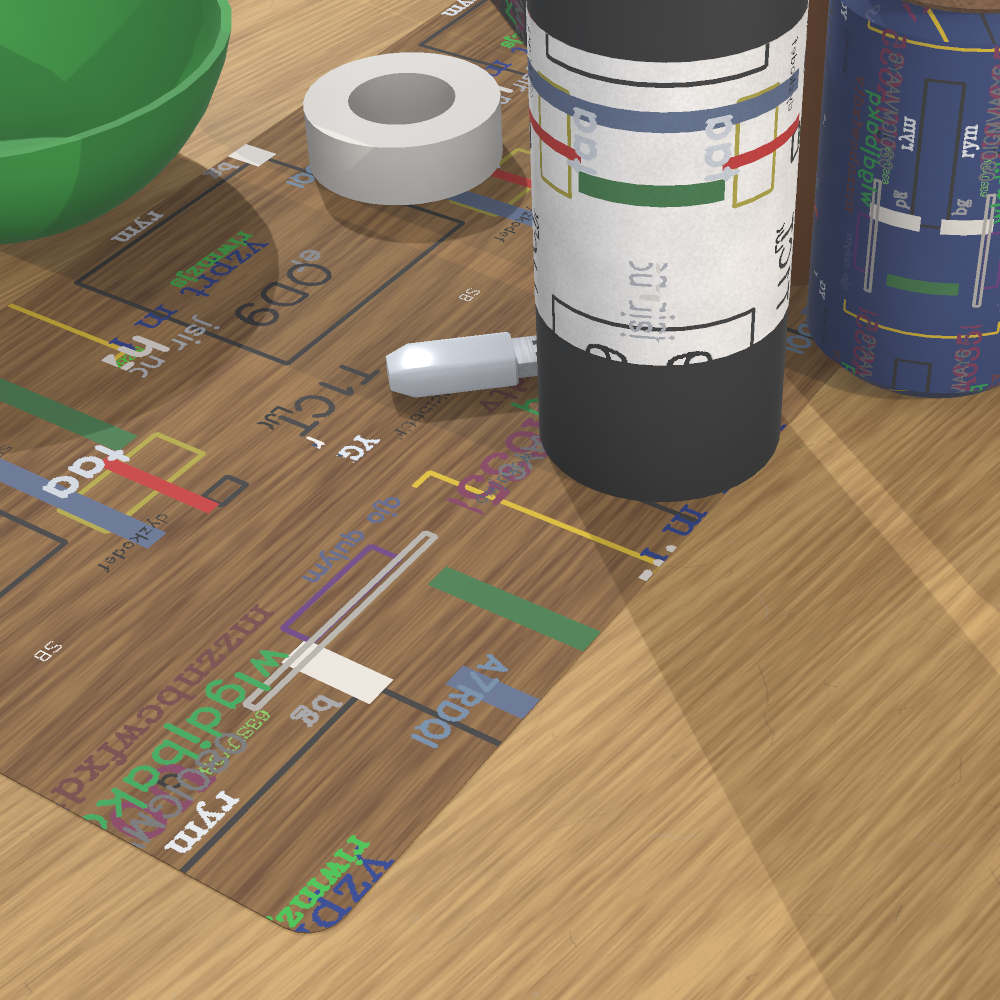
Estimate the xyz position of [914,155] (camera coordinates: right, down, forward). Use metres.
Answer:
(0.095, -0.079, 0.461)

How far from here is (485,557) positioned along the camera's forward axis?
0.467 meters

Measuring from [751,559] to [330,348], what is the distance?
0.445ft

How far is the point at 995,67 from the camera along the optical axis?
443 mm

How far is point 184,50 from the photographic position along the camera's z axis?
610 millimetres

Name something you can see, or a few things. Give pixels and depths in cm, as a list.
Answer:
- plug (461,364): 51.2 cm

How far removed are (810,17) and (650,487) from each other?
4.93 inches

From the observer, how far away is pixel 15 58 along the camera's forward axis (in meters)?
0.634

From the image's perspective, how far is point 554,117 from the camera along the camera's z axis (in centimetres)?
42.9

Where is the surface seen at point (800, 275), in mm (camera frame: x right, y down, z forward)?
(81, -61, 547)

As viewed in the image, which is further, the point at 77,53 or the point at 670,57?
the point at 77,53

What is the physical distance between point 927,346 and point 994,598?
7.2 centimetres

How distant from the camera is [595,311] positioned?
452mm

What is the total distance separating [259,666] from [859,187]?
0.179m

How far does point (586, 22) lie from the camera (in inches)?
16.07

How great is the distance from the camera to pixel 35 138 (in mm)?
620

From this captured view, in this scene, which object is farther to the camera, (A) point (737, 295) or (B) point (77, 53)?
(B) point (77, 53)

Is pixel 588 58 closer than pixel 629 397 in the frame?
Yes
